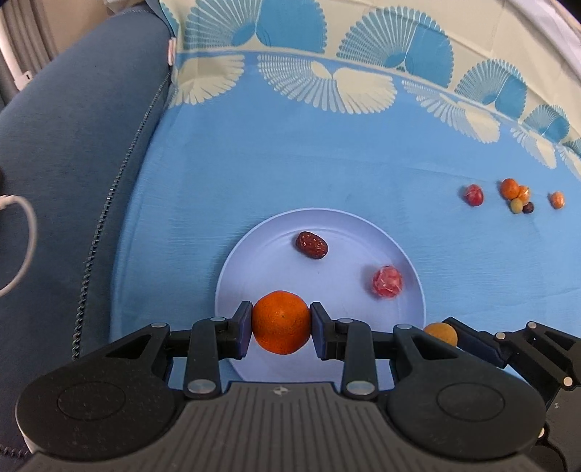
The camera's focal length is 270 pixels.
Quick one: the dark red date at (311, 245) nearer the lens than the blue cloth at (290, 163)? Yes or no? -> Yes.
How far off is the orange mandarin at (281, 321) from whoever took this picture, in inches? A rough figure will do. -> 5 inches.
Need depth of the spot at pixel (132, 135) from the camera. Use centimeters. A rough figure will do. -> 29 centimeters.
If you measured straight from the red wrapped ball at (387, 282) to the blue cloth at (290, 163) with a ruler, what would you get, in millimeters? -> 191 millimeters.
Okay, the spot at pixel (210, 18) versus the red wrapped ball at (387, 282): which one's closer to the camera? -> The red wrapped ball at (387, 282).
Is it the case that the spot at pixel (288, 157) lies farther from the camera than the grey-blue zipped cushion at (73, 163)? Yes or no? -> Yes.
